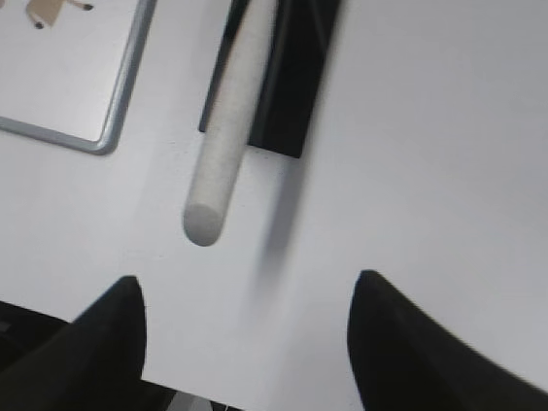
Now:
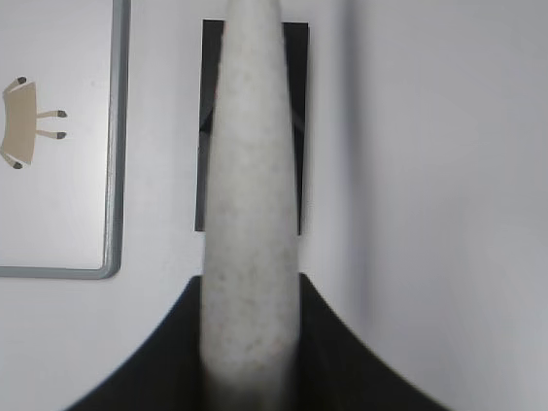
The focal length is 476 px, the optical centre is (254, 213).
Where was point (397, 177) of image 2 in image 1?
[407, 120]
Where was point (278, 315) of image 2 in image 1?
moved
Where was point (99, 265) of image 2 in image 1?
[96, 138]
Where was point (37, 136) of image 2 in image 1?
[65, 3]
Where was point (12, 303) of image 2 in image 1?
out of view
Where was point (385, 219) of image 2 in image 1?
[386, 157]
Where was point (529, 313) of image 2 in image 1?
[508, 280]
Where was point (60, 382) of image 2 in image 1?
[28, 247]
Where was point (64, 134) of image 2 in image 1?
[92, 7]
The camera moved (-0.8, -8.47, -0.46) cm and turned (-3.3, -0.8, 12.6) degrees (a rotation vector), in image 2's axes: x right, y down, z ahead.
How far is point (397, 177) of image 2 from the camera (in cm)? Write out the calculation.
Match in image 1: (407, 120)
Lens distortion: small
Corrected for the turn = (407, 120) rotated by (3.3, 0.8, -12.6) degrees = (389, 58)
Parallax in y = 58 - 177 = -119 px
Pixels from centre = 58 - 213 = -155 px
Depth = (focal length × move down - pixels from centre × move ahead) / parallax = (476 × (-8.47) - (-155) × (-0.46)) / (-119) = (-4031.72 - 71.3) / (-119) = -4103.02 / (-119) = 34.5 cm
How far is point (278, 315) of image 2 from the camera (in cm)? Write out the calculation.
Match in image 1: it moved, so can't triangulate
Depth by eye ≈ 8.1 cm
